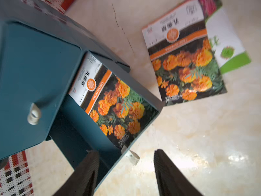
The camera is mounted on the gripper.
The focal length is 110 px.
The axial distance from the jaws to the green bag at column 228, row 47 is 146 millimetres.
To bring the tool in line with the green bag at column 228, row 47, nudge it right.
